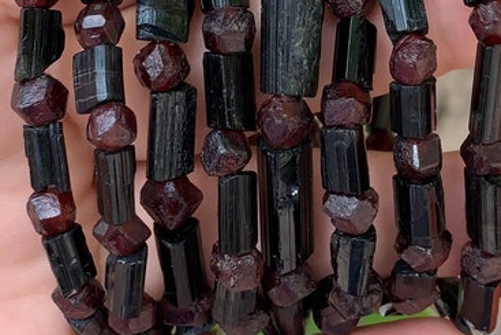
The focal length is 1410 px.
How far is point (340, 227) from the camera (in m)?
0.21
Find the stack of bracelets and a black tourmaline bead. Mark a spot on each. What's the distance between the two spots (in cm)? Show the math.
Stack of bracelets: pixel (284, 59), depth ≈ 20.9 cm
Black tourmaline bead: pixel (285, 205), depth ≈ 21.2 cm
Gap across the image ≈ 2.2 cm
Depth gap = 21.2 − 20.9 = 0.3 cm
Distance = √(gap across the image² + depth gap²) = √(2.2² + 0.3²) = 2.2 cm
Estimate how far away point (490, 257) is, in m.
0.22
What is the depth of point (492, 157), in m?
0.21
